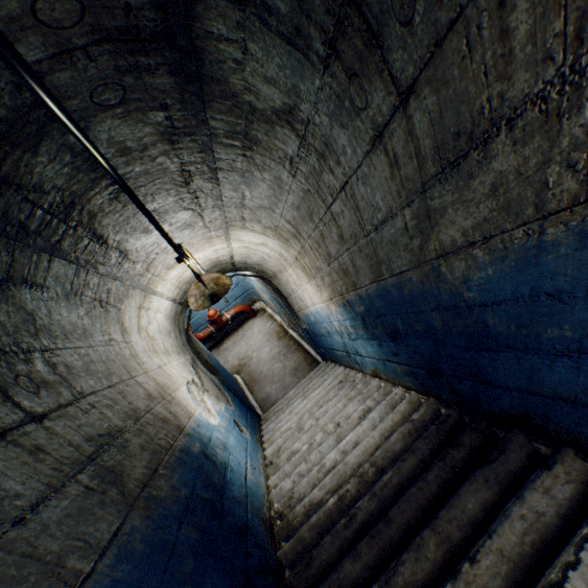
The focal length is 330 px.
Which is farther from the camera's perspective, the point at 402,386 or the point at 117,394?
the point at 402,386

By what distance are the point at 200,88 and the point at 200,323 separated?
8.06 m

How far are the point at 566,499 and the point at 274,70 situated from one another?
2170 mm

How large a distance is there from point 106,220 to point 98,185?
0.30 meters

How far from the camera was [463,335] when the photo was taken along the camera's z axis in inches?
67.8

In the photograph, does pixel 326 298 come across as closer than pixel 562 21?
No

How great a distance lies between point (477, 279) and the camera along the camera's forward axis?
52.3 inches

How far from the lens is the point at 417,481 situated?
2.13 meters

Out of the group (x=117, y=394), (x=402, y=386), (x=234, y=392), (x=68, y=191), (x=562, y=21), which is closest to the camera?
(x=562, y=21)

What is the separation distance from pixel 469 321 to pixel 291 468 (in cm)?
291

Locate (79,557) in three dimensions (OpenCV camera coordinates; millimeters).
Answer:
(-690, 852, 1138)

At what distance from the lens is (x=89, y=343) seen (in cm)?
204

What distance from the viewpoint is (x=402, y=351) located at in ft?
8.72

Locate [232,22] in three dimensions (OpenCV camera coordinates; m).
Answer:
(-0.18, -0.82, 0.99)

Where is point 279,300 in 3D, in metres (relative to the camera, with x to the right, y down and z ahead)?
(-0.27, 0.12, 6.55)

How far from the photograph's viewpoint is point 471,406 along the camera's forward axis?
7.40ft

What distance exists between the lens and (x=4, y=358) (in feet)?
4.37

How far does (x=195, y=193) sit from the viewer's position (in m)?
2.10

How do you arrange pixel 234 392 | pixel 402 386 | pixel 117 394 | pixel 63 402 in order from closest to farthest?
1. pixel 63 402
2. pixel 117 394
3. pixel 402 386
4. pixel 234 392

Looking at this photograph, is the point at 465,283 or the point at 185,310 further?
the point at 185,310

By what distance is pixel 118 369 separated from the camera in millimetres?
2338

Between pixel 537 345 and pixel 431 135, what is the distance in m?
0.92

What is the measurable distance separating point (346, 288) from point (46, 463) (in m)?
2.11
